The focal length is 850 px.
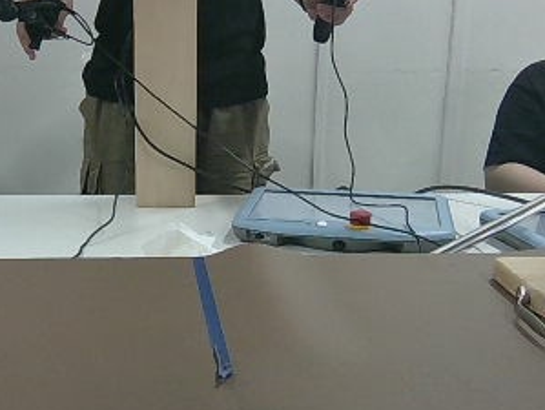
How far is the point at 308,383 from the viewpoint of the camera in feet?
1.632

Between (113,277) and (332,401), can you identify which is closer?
(332,401)

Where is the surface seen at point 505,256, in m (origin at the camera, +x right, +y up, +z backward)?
(0.206, -0.045, -0.764)

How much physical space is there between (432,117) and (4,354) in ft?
7.829

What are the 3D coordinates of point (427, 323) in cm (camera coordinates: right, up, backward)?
(10.8, -8.3, -60.0)

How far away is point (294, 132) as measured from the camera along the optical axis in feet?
8.874

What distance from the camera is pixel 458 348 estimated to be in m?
0.558

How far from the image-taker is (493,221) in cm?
120.4

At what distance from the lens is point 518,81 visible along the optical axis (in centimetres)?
210.1

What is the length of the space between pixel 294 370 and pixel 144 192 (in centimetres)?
85.4

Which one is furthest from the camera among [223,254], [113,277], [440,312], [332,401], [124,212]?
[124,212]

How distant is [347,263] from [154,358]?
0.255m

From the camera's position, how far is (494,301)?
2.126ft

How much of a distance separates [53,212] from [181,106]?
25.6 centimetres

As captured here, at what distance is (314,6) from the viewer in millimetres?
1477

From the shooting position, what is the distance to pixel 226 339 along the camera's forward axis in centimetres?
55.7

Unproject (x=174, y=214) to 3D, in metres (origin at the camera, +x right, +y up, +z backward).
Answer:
(-0.152, -0.014, -1.299)

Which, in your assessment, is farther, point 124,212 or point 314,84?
point 314,84

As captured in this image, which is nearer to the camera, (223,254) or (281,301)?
(281,301)

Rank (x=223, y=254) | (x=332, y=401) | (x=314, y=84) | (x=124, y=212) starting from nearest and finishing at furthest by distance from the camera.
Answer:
(x=332, y=401) < (x=223, y=254) < (x=124, y=212) < (x=314, y=84)

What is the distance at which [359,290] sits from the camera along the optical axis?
659 millimetres

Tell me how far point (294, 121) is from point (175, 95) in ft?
4.612

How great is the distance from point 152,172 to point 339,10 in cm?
43.3
